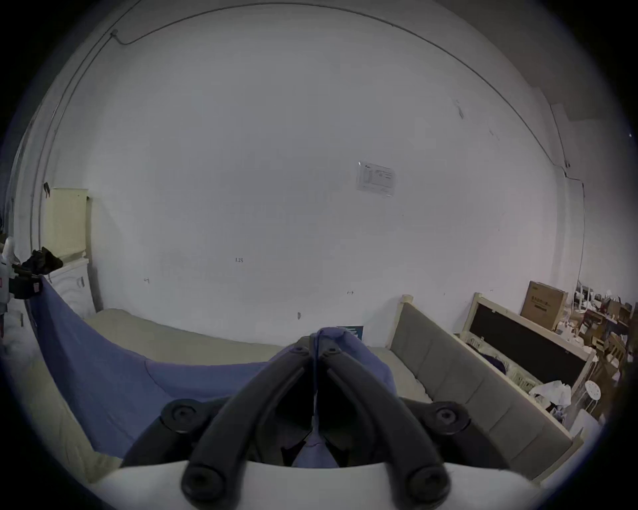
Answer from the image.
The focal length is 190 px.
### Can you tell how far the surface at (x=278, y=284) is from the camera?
About 0.957 m.

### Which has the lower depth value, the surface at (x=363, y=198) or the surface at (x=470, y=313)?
The surface at (x=363, y=198).

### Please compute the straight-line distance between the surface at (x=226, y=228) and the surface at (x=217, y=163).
About 0.346 m.

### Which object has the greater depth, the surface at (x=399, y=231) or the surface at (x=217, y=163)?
The surface at (x=399, y=231).

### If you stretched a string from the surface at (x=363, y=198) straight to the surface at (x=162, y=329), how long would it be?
About 1.404 m.

